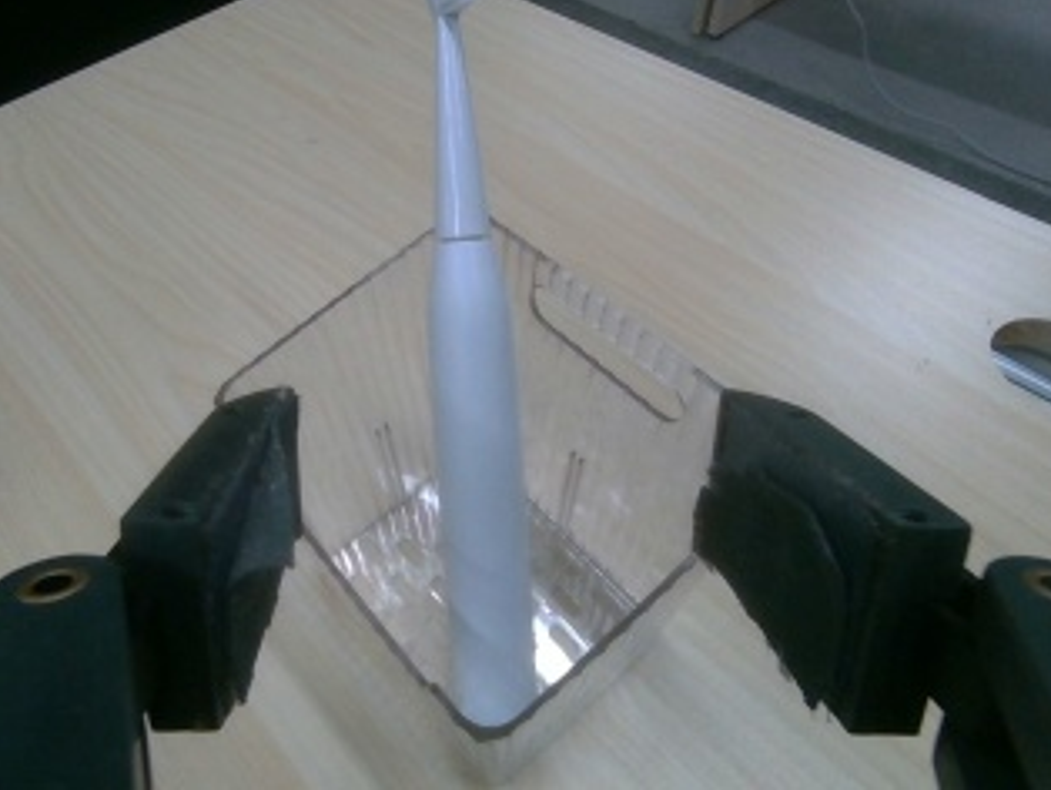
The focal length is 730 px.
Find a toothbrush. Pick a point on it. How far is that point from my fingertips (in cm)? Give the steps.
Where the fingertips would meet: at (494, 430), depth ~ 11.2 cm
Toothbrush: at (470, 326), depth ~ 19.1 cm
Ahead = object depth - fingertip depth = 19.1 - 11.2 = 7.9 cm
Right of the fingertips ~ 0.0 cm
Down from the fingertips ~ -2.3 cm
Distance = sqrt(ahead**2 + right**2 + down**2) = sqrt(7.9**2 + 0.0**2 + (-2.3)**2) = 8.2 cm
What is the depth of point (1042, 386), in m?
0.308
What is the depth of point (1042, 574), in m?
0.065
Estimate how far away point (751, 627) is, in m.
0.245
